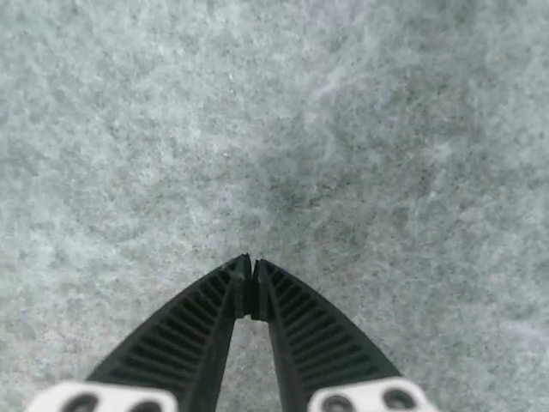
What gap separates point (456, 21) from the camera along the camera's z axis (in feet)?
0.415

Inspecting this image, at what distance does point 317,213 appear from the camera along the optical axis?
0.445ft

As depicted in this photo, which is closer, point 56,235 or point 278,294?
point 278,294

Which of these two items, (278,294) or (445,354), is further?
(445,354)

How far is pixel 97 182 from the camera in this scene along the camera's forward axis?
13.1 cm

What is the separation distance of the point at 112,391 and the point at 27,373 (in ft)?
0.317

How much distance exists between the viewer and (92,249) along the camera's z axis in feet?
0.441

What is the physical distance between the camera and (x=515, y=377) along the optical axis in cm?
14.9

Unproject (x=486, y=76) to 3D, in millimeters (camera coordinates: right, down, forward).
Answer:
(68, -43, 130)

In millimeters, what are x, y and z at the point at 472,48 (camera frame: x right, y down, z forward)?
(62, -52, 128)

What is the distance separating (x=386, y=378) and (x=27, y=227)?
12.4 centimetres

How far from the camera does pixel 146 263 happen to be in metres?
0.136

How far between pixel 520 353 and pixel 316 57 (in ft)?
0.435

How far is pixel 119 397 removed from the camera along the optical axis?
0.070 metres

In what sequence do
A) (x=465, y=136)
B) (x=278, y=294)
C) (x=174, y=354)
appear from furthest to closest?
(x=465, y=136)
(x=278, y=294)
(x=174, y=354)

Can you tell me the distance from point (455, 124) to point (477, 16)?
0.035 m

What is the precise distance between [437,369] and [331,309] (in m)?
0.074

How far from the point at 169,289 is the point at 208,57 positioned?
80 millimetres

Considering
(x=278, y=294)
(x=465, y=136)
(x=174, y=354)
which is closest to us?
(x=174, y=354)

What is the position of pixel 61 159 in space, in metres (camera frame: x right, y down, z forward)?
(-0.074, -0.016, 0.130)

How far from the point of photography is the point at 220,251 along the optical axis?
13.6cm

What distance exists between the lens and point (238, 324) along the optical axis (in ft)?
0.462

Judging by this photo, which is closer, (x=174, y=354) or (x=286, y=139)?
(x=174, y=354)
